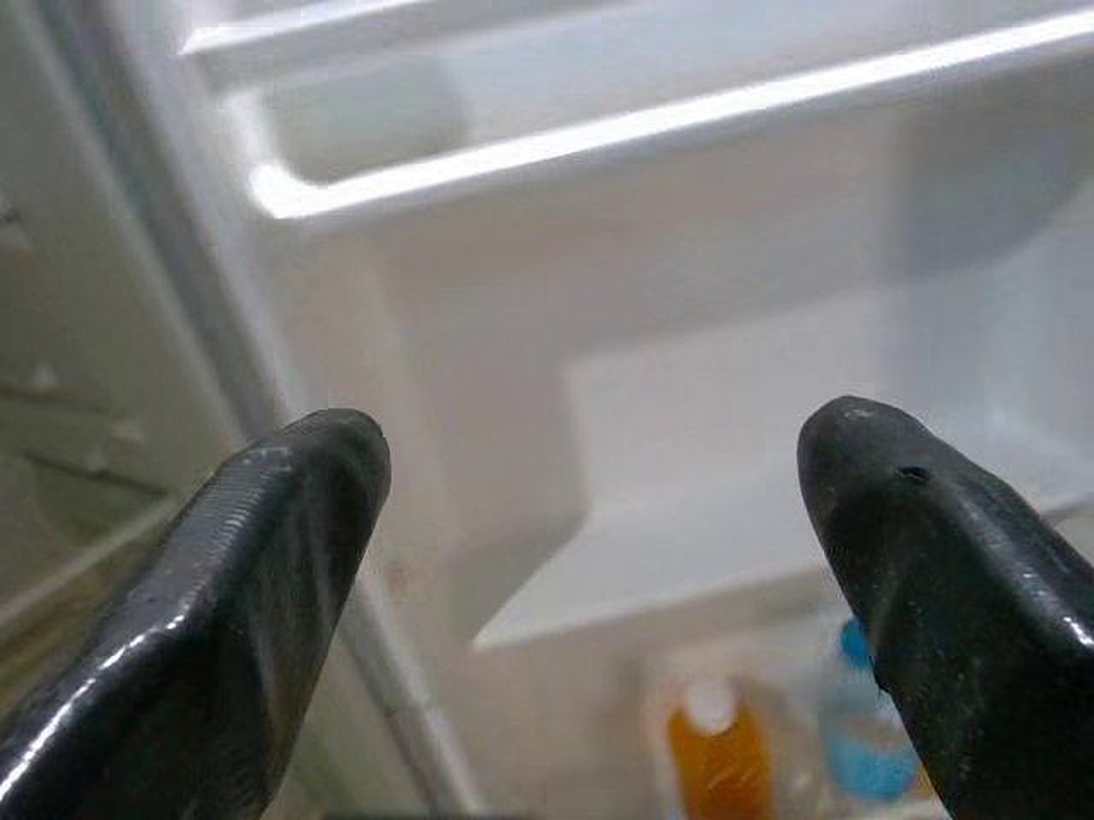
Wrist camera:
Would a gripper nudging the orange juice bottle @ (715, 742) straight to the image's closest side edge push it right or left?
right

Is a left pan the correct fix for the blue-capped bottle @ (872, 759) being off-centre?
no

